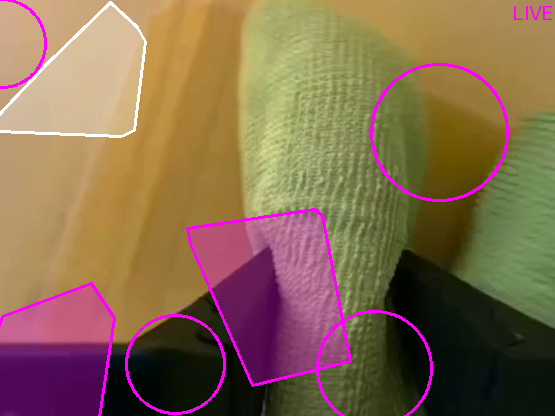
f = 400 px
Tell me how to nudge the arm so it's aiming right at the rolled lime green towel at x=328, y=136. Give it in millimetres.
5 to the left; 39 up
